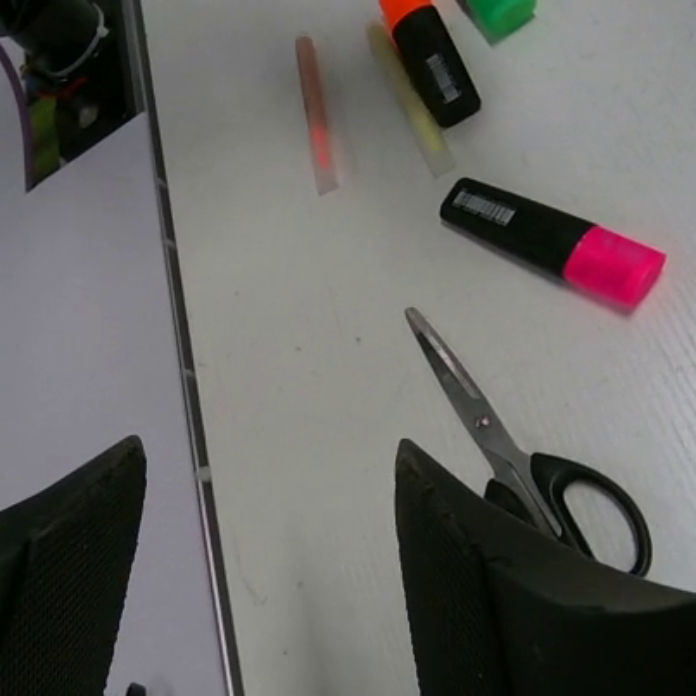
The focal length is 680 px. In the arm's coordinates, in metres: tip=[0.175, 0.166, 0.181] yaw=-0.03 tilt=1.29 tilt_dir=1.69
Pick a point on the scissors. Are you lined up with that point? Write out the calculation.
Scissors: at (527, 484)
Where the gripper would land if lowered vertically: (469, 547)
Gap right in the image ≈ 0.028 m
Gap up in the image ≈ 0.024 m
Image right, in the arm's axes = (cos(yaw), sin(yaw)) = (cos(-0.03), sin(-0.03)) = (1.000, -0.030)
Image up, in the arm's axes = (-sin(yaw), cos(yaw)) = (0.030, 1.000)
Move = gap right × image right + gap up × image up = 0.028 × (1.000, -0.030) + 0.024 × (0.030, 1.000) = (0.029, 0.023) m
Goal = tip + move = (0.175, 0.166) + (0.029, 0.023) = (0.204, 0.189) m
Length of the move = √(0.029² + 0.023²) = 0.037 m
Lined up (within 0.02 m)? 0.037 ≥ 0.02, so no
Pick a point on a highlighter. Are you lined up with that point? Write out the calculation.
Highlighter: at (565, 246)
Where the gripper would land if lowered vertically: (469, 547)
Gap right in the image ≈ 0.058 m
Gap up in the image ≈ 0.123 m
Image right, in the arm's axes = (cos(yaw), sin(yaw)) = (cos(-0.03), sin(-0.03)) = (1.000, -0.030)
Image up, in the arm's axes = (-sin(yaw), cos(yaw)) = (0.030, 1.000)
Move = gap right × image right + gap up × image up = 0.058 × (1.000, -0.030) + 0.123 × (0.030, 1.000) = (0.062, 0.121) m
Goal = tip + move = (0.175, 0.166) + (0.062, 0.121) = (0.237, 0.287) m
Length of the move = √(0.062² + 0.121²) = 0.136 m
Lined up (within 0.02 m)? 0.136 ≥ 0.02, so no
